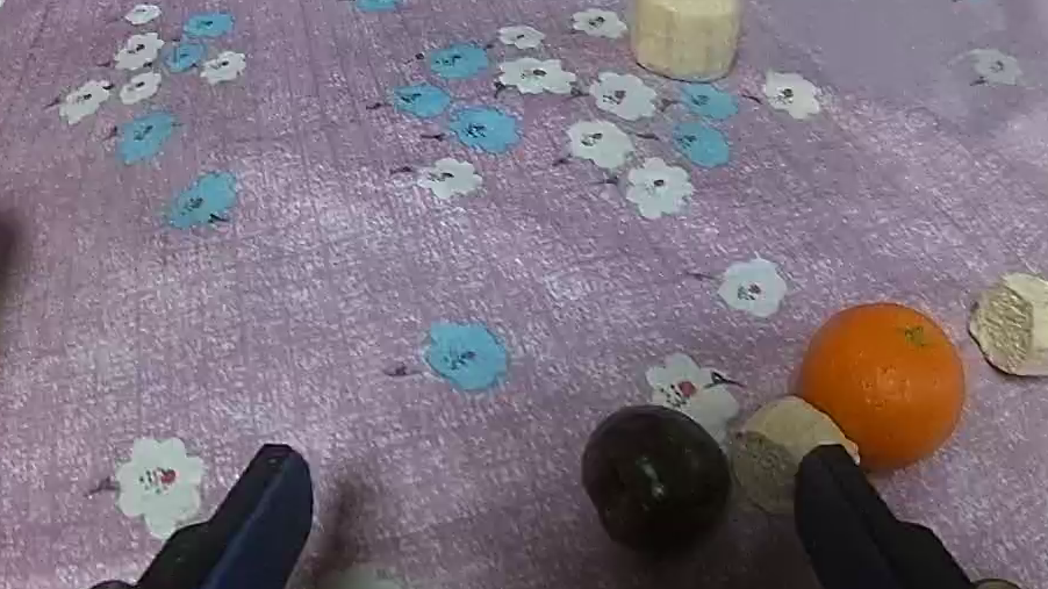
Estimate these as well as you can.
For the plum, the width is 2.5cm.
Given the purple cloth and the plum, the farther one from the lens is the purple cloth.
